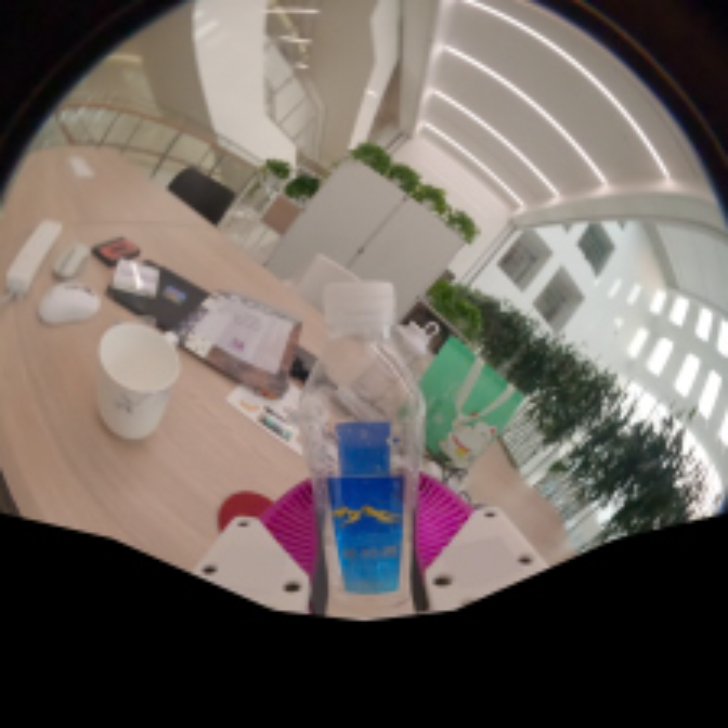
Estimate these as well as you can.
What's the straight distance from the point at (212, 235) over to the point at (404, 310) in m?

2.25

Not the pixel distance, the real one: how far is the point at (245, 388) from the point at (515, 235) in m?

7.29

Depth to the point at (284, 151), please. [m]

4.21

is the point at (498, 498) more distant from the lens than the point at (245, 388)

yep

